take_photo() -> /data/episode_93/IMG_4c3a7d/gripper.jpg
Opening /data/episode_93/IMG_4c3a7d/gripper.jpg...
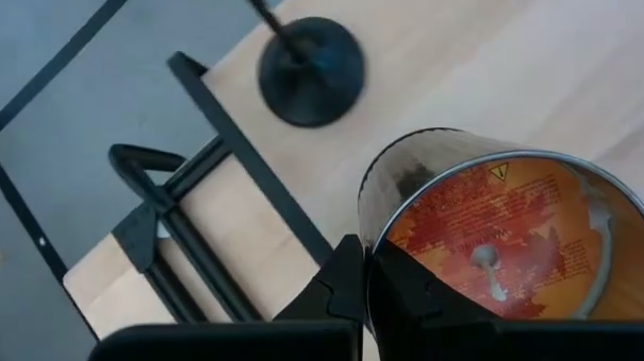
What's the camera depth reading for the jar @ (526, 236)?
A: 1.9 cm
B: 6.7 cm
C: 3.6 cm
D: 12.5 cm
D
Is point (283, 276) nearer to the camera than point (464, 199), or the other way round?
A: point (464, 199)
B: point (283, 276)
A
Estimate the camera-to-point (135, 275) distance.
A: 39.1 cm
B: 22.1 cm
A
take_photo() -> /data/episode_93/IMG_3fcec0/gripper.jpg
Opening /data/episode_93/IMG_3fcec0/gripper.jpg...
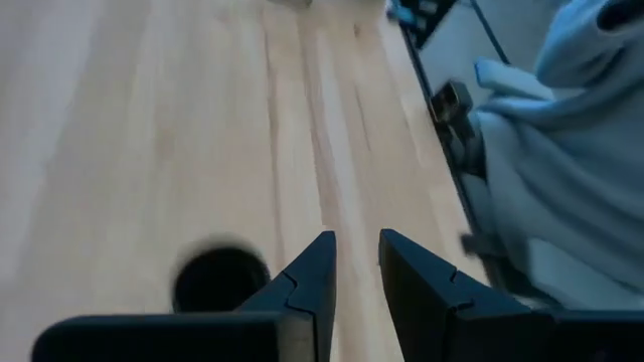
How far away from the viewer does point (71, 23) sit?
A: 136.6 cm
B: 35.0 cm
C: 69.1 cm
B
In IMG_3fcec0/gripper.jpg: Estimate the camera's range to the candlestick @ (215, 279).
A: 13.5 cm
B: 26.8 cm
B
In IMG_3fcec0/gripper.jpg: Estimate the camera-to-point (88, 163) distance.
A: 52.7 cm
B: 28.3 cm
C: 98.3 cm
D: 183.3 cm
B
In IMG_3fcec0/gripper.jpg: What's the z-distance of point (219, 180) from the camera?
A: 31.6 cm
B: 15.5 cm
A
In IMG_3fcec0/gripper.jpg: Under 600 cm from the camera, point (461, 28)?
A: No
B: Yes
B
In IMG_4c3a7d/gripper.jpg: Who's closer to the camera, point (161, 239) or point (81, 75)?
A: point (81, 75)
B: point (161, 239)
B
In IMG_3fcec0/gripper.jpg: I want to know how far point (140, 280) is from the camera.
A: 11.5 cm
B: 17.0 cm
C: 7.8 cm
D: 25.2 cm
D
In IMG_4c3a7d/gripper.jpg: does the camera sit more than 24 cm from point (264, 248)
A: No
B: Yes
B
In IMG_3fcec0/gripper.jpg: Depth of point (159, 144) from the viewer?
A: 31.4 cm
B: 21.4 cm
A
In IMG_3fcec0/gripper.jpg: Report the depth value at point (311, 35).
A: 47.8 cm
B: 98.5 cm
A
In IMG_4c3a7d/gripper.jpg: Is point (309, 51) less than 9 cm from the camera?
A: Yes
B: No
B
